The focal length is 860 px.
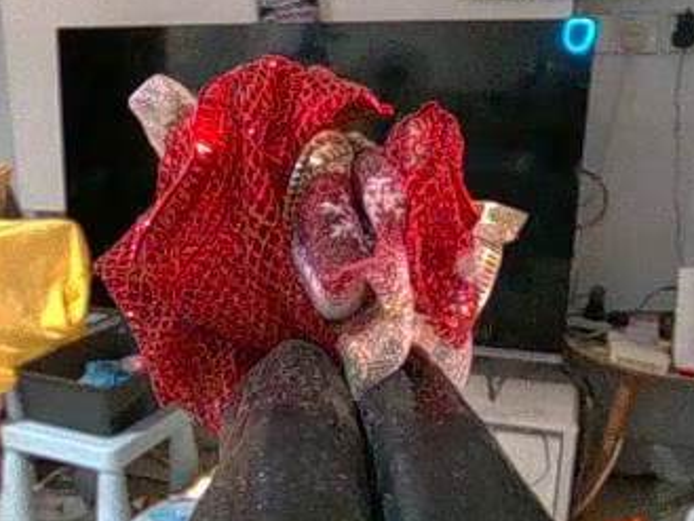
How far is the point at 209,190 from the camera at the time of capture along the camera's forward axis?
0.105 m

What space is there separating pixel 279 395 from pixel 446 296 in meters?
0.029

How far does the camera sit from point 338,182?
0.100 m

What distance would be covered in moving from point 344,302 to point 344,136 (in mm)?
20

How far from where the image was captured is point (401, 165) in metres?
0.099

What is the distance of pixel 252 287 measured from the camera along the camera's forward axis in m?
0.098

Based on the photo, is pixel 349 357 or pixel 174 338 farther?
pixel 174 338

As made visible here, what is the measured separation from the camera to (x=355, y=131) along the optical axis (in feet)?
0.350

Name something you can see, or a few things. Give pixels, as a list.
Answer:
- red mesh wrapper (266, 249)

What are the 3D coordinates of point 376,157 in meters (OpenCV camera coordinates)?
(0.003, -0.012, 0.099)

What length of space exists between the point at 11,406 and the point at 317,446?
1.520 m

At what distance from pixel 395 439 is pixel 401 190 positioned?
34 millimetres

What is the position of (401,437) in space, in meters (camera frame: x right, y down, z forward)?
(0.004, 0.015, 0.072)

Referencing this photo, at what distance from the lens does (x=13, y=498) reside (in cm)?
145.7

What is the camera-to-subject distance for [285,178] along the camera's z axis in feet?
0.330

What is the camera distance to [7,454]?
4.746 ft
